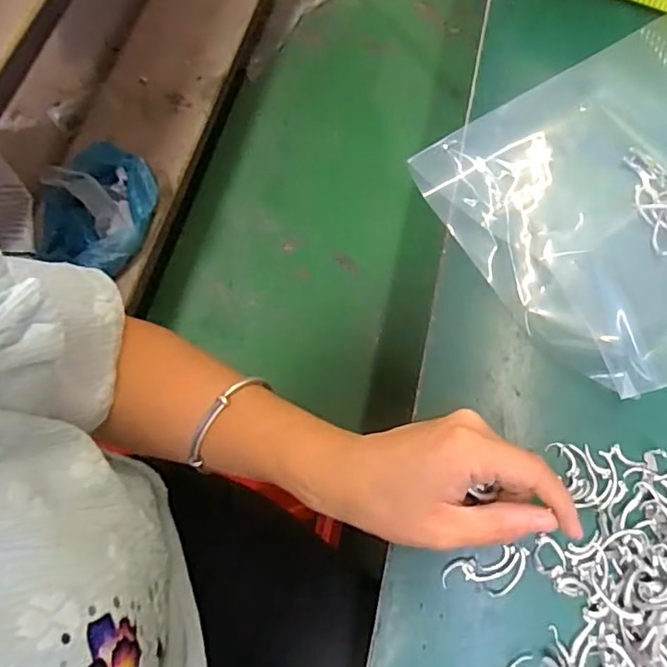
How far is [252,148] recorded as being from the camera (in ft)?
4.186

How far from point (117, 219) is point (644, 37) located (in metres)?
0.872

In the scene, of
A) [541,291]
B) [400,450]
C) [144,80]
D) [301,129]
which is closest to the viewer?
[400,450]

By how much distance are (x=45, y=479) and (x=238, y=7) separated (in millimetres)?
1124

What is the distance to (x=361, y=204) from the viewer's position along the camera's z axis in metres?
1.165

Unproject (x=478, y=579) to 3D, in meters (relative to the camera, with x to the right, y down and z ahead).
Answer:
(0.082, 0.128, 0.308)

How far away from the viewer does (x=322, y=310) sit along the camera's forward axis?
3.750 ft

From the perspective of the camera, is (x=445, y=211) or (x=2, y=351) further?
(x=445, y=211)

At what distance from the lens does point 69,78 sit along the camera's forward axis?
1.181 metres

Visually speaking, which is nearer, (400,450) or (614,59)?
(400,450)

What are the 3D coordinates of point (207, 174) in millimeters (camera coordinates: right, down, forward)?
(-281, -388, 1296)

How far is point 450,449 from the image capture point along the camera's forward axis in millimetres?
265

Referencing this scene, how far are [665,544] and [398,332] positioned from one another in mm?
801

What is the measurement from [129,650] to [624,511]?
0.820 ft

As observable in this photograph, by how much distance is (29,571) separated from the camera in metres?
0.245

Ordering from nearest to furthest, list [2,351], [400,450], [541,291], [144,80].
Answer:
[2,351]
[400,450]
[541,291]
[144,80]

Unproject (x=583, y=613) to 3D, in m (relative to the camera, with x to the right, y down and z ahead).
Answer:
(0.134, 0.142, 0.293)

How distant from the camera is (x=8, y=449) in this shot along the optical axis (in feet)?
0.923

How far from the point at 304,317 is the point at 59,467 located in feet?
2.816

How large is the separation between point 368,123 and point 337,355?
21.25 inches

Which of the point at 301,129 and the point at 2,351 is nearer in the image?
the point at 2,351

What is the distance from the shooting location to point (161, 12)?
3.930ft

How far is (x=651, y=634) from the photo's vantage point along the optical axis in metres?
0.268
